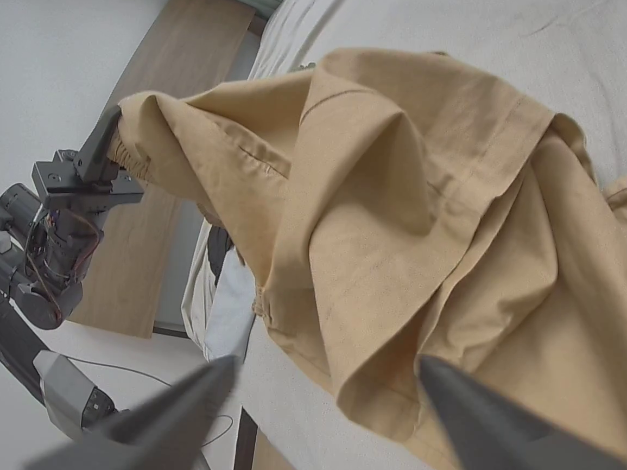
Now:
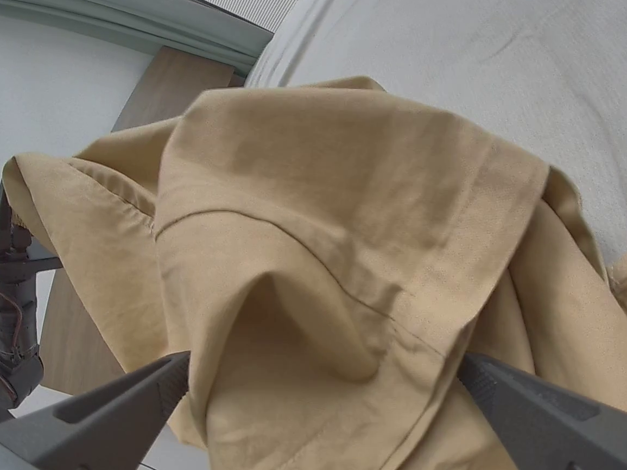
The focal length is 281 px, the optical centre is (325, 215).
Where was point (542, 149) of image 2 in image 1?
[560, 107]
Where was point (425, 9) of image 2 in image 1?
out of view
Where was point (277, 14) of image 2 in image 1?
out of view
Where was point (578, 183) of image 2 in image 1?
[585, 132]
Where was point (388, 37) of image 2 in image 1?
[438, 0]
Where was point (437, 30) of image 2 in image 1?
[486, 4]
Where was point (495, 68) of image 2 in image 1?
[532, 43]
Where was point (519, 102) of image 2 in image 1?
[548, 72]
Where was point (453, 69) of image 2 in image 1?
[497, 38]
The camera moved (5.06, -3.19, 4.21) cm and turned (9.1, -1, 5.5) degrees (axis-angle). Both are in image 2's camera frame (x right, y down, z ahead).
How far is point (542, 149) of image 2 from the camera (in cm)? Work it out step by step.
Same point in image 1: (560, 107)
Lens distortion: too large to triangulate
Depth ≈ 11.9 cm
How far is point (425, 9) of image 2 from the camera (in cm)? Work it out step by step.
Same point in image 1: out of view, so can't triangulate
Depth ≈ 22.9 cm
